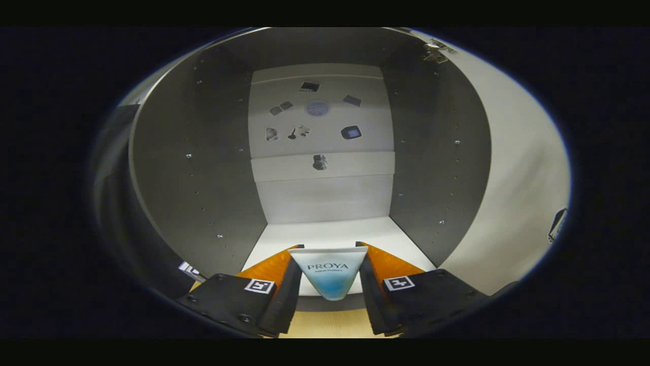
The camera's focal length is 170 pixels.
lens-to-open cabinet @ (x=198, y=168) distance: 0.197 m
lens-to-white floor @ (x=330, y=234) distance: 0.410 m
direct distance the back wall @ (x=322, y=122)–the white floor @ (x=330, y=234): 0.328 m
